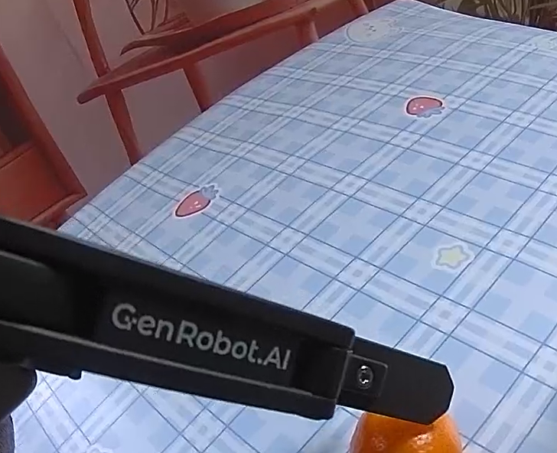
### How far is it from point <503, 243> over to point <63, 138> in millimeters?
approx 738 mm

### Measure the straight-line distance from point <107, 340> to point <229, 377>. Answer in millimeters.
They're about 23 mm apart.

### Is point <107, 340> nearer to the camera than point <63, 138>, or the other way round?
Looks like point <107, 340>.

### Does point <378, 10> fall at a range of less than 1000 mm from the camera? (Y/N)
Y

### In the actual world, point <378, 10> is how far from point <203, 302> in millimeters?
Approximately 521 mm.

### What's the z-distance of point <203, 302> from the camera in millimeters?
Around 92 mm.

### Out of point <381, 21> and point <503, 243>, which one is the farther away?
Point <381, 21> lies farther out.

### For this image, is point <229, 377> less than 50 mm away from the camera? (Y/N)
N

